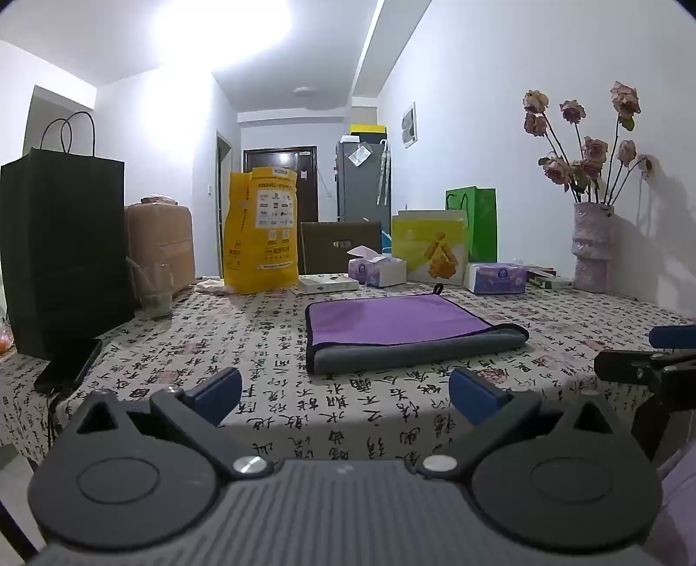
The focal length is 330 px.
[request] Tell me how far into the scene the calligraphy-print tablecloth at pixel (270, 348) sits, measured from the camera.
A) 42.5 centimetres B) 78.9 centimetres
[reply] A
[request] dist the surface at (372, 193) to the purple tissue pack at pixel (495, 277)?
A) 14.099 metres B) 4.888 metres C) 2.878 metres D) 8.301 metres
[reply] C
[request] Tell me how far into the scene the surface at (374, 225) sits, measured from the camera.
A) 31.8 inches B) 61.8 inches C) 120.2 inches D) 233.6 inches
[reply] B
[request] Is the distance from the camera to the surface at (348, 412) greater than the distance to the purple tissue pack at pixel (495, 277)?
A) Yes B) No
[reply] B
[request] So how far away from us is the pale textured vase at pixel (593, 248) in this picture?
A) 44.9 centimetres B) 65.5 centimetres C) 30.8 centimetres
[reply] B
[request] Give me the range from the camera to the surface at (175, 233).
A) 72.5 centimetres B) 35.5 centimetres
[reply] A
